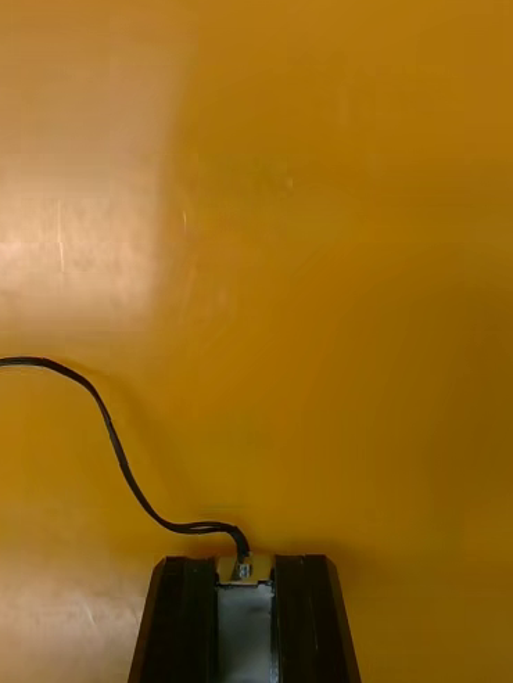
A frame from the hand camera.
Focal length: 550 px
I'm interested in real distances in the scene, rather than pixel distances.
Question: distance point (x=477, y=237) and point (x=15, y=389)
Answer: 0.091 m

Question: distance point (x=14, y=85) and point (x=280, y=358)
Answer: 0.070 m

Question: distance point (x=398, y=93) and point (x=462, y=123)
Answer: 0.013 m

